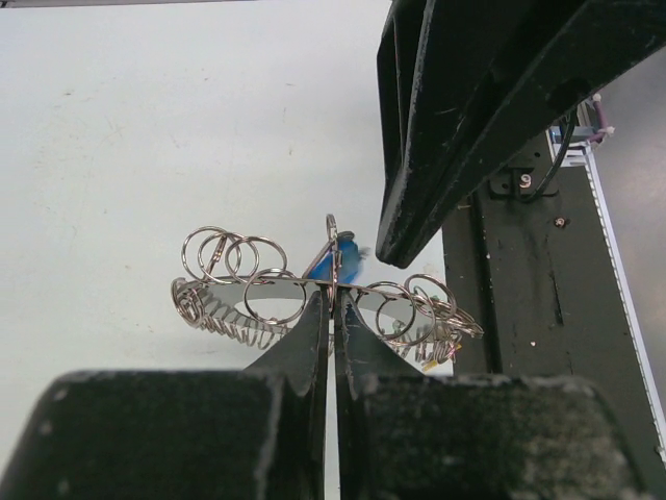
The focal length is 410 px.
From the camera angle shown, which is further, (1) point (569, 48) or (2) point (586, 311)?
(2) point (586, 311)

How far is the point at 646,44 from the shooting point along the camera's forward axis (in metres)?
0.079

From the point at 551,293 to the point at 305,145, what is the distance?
302mm

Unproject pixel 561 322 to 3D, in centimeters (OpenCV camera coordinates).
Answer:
(20.6, 6.4, 37.0)

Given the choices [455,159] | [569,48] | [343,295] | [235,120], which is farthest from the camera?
[235,120]

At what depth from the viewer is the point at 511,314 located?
376 mm

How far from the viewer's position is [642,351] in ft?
1.164

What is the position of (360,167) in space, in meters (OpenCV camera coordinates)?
(0.027, -0.096, 0.454)

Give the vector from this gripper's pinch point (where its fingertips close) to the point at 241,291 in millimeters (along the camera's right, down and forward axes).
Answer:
(-37, -2, 17)

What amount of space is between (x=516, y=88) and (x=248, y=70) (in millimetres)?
501

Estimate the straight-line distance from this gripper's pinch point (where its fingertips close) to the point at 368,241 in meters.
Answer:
0.270

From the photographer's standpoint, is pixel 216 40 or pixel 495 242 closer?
pixel 495 242

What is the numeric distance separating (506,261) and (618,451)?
393 millimetres

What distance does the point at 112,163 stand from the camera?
1.558 ft

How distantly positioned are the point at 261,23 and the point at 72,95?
0.268m

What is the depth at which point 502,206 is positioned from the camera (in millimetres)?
422

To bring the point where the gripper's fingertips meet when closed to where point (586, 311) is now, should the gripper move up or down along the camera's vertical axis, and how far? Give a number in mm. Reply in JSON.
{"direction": "down", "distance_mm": 37}

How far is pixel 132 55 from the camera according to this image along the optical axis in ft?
1.802

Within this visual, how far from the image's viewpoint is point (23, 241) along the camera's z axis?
43.7 centimetres

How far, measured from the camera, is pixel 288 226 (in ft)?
1.403

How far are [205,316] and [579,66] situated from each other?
0.178m

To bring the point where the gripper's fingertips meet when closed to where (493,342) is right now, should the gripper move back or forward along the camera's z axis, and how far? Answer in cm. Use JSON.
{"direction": "forward", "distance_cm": 22.3}

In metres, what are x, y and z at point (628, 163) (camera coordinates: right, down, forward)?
(0.316, -0.098, 0.437)

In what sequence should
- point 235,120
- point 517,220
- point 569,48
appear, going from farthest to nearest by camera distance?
point 235,120, point 517,220, point 569,48

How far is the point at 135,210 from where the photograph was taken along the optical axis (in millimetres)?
446

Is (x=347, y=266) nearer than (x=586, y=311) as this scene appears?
Yes

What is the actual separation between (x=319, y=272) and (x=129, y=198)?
1.260 ft
